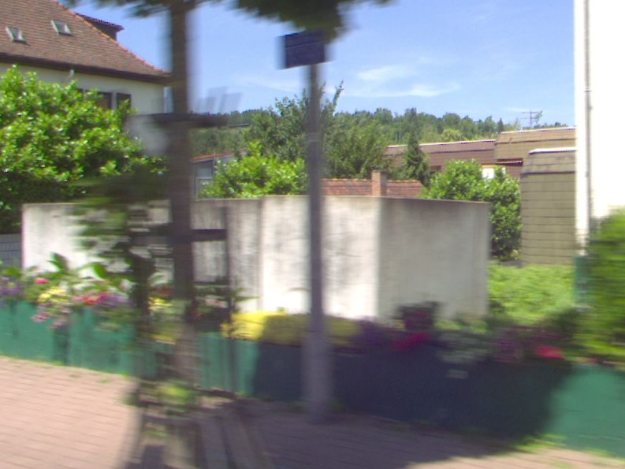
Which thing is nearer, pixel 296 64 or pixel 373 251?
pixel 296 64

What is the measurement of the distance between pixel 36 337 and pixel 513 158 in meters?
46.6

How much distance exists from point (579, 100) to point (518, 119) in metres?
44.0

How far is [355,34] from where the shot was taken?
334 centimetres

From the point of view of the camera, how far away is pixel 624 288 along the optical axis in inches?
144

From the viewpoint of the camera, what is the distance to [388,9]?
11.2ft

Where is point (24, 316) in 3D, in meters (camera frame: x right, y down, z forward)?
(-2.51, 0.69, 7.57)

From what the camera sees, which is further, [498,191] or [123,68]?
[498,191]

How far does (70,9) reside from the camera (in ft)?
12.8

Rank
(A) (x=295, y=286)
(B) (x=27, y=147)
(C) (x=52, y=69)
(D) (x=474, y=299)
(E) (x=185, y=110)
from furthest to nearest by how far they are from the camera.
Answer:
(C) (x=52, y=69) → (B) (x=27, y=147) → (D) (x=474, y=299) → (A) (x=295, y=286) → (E) (x=185, y=110)

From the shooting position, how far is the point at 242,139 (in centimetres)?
5154

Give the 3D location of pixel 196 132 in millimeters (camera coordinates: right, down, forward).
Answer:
(-452, -399, 3265)

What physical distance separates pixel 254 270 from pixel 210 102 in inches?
245

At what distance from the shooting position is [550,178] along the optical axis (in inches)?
895

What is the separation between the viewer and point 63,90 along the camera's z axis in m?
23.0

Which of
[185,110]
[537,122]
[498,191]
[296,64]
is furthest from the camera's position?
[537,122]

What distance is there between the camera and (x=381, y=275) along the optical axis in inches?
327

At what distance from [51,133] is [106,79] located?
8.47 metres

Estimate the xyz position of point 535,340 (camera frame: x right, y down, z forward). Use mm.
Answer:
(2262, 1037, 7625)

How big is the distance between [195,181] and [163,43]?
54 cm

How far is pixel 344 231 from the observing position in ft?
28.0

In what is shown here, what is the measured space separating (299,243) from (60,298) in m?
2.72

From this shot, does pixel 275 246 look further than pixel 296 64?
Yes
